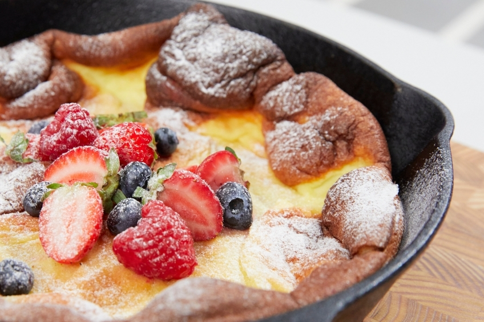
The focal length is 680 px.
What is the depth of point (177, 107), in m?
0.320
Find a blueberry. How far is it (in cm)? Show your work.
Pixel: (236, 206)
Opposite edges: (229, 182), (242, 229)
Apparent size = √((242 − 229)² + (229 − 182)²) = 49 px
Real size ≈ 1.8 cm
Distance = focal length × real size / apparent size = 680 × 1.8 / 49 = 25.0 cm
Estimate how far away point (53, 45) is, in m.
0.332
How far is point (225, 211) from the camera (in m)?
0.251
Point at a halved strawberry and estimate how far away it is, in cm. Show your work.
Pixel: (70, 222)
Opposite edges: (57, 261), (82, 185)
Apparent size = √((82 − 57)² + (261 − 185)²) = 80 px
Real size ≈ 2.7 cm
Distance = focal length × real size / apparent size = 680 × 2.7 / 80 = 23.0 cm
